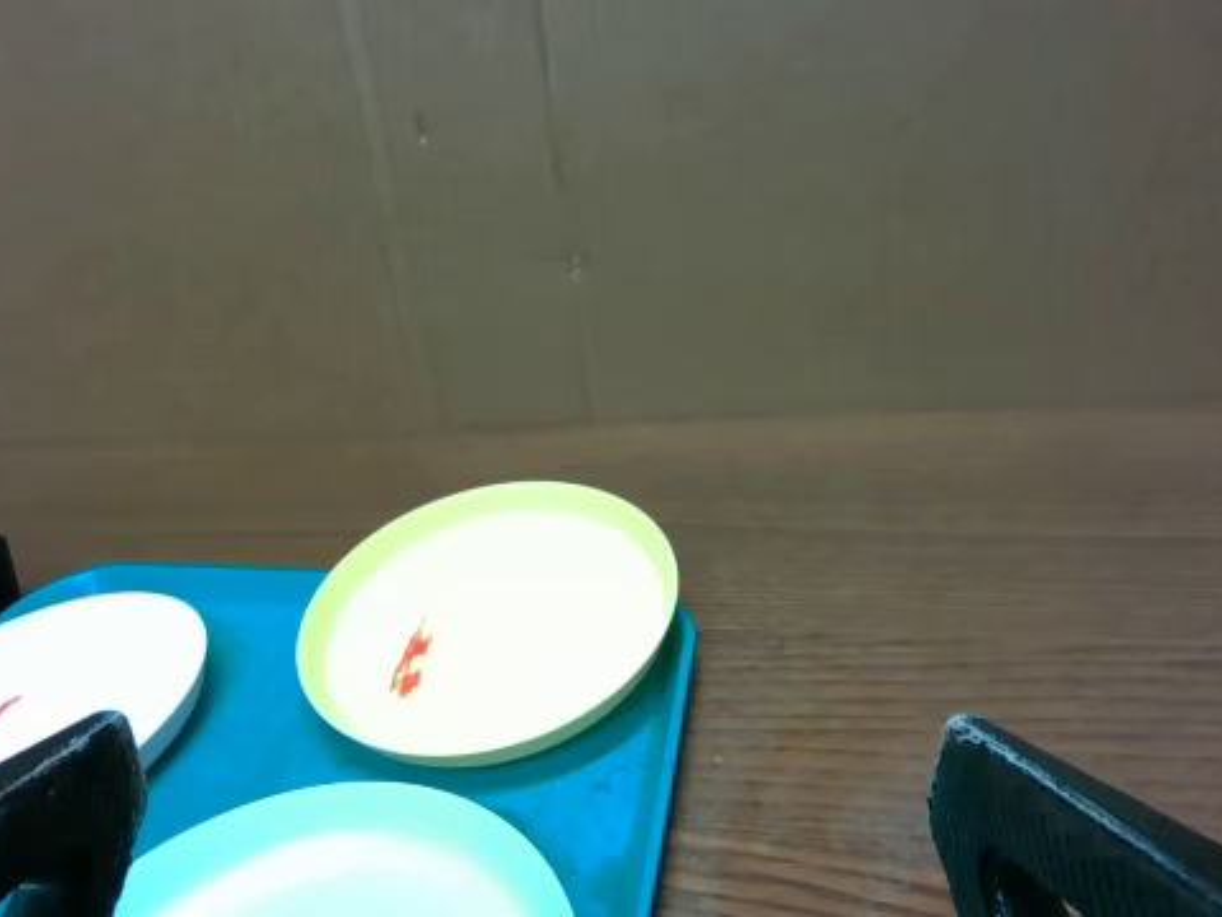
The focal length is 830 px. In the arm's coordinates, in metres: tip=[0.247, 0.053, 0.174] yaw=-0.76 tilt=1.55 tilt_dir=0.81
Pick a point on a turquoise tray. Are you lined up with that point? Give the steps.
Turquoise tray: pixel (581, 793)
Spot straight below the gripper: below the picture
Gap right in the picture ≈ -0.011 m
Gap up in the picture ≈ 0.159 m
Picture right, in the arm's axes = (cos(yaw), sin(yaw)) = (cos(-0.76), sin(-0.76)) = (0.725, -0.689)
Picture up, in the arm's axes = (-sin(yaw), cos(yaw)) = (0.689, 0.725)
Move = gap right · picture right + gap up · picture up = -0.011 · (0.725, -0.689) + 0.159 · (0.689, 0.725) = (0.102, 0.123) m
Goal = tip + move = (0.247, 0.053) + (0.102, 0.123) = (0.349, 0.176) m
Length of the move = √(0.102² + 0.123²) = 0.160 m
Lined up (within 0.02 m)? 0.160 ≥ 0.02, so no
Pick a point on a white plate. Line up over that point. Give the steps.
White plate: pixel (95, 653)
Spot straight below the gripper: below the picture
Gap right in the picture ≈ -0.274 m
Gap up in the picture ≈ 0.287 m
Picture right, in the arm's axes = (cos(yaw), sin(yaw)) = (cos(-0.76), sin(-0.76)) = (0.725, -0.689)
Picture up, in the arm's axes = (-sin(yaw), cos(yaw)) = (0.689, 0.725)
Move = gap right · picture right + gap up · picture up = -0.274 · (0.725, -0.689) + 0.287 · (0.689, 0.725) = (-0.001, 0.397) m
Goal = tip + move = (0.247, 0.053) + (-0.001, 0.397) = (0.246, 0.450) m
Length of the move = √((-0.001)² + 0.397²) = 0.397 m
Lined up to begin with (within 0.02 m)? 0.397 ≥ 0.02, so no
